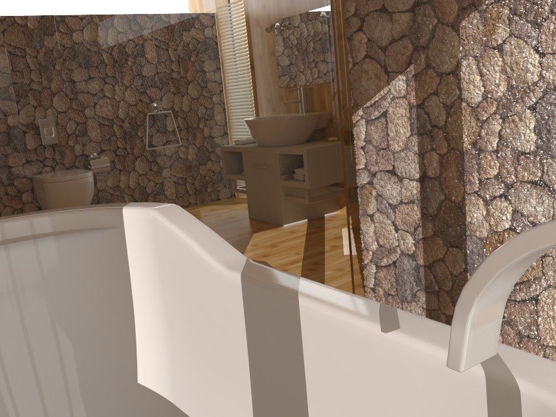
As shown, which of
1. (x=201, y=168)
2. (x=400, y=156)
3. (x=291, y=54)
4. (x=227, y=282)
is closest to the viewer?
(x=227, y=282)

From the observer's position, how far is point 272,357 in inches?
45.5

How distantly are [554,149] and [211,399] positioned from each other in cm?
118

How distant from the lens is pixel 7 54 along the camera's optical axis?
439 cm

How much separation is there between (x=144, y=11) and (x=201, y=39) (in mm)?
563

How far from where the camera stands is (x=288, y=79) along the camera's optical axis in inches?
184

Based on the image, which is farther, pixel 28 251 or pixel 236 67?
pixel 236 67

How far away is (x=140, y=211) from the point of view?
5.17 ft

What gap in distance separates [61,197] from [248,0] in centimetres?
223

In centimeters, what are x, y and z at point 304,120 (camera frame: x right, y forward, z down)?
(19, 417, -62)

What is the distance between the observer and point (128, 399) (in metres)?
1.62

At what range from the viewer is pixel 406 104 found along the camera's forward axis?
2112 mm

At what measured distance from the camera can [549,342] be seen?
1827 millimetres

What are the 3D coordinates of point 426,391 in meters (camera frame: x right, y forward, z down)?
(0.21, 0.83, 0.26)

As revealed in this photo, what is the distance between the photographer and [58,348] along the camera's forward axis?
5.38 ft

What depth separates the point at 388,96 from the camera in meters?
2.18

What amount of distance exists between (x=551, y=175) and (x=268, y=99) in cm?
347

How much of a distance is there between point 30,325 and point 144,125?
3629 millimetres

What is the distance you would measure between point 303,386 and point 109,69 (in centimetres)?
429

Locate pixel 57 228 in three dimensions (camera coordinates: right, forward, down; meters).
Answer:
(-0.62, 1.65, 0.06)

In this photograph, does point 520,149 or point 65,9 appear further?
point 65,9

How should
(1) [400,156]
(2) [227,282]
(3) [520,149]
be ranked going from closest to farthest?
(2) [227,282] < (3) [520,149] < (1) [400,156]

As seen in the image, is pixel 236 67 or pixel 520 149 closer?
pixel 520 149
